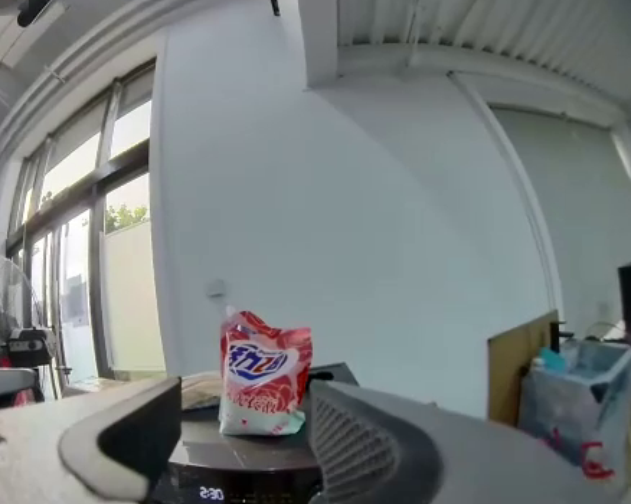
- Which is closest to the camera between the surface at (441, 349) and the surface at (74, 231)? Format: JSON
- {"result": "surface at (441, 349)"}
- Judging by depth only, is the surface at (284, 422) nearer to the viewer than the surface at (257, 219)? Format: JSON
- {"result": true}
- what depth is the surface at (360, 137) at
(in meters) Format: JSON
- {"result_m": 1.29}
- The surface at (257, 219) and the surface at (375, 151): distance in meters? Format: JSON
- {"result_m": 0.79}
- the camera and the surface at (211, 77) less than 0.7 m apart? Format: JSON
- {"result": false}
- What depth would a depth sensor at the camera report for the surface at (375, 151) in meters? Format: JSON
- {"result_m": 1.28}
